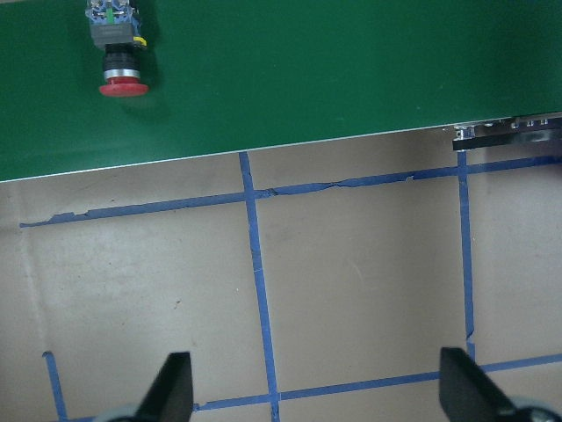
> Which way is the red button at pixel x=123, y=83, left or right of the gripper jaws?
left
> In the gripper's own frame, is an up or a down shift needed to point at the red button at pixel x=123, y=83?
up
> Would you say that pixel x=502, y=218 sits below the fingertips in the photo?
no
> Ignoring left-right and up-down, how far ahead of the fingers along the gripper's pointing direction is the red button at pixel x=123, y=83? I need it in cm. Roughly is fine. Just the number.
19
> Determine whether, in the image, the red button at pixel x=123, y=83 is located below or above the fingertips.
above
